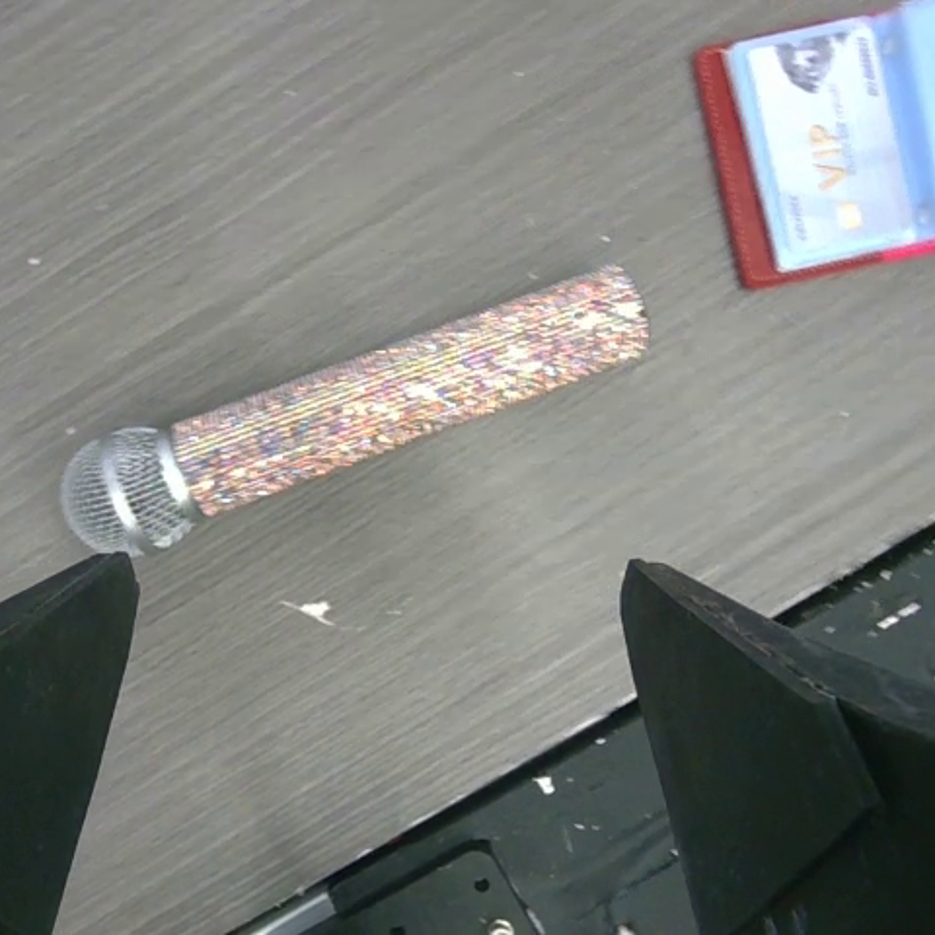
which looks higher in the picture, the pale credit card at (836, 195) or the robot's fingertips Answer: the pale credit card at (836, 195)
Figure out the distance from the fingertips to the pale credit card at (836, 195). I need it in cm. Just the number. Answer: 30.1
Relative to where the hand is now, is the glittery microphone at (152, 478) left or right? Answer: left
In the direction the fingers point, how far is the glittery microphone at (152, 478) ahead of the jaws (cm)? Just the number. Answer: 11.4
